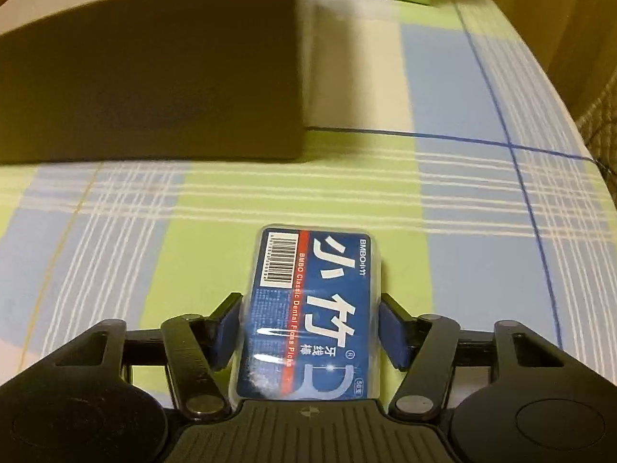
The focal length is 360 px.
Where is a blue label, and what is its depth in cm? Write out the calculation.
Position in the image: (308, 341)
Opposite edges: (247, 311), (370, 320)
Span in the image = √((370 - 247)² + (320 - 311)²) = 123 px
Physical span ≈ 4.3 cm
Distance = focal length · physical span / span in the image = 360 · 4.3 / 123 = 12.6 cm
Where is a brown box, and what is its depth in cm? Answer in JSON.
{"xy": [160, 43], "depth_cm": 14.8}
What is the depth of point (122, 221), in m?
0.199
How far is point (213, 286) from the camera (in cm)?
17.6
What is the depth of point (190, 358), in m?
0.074
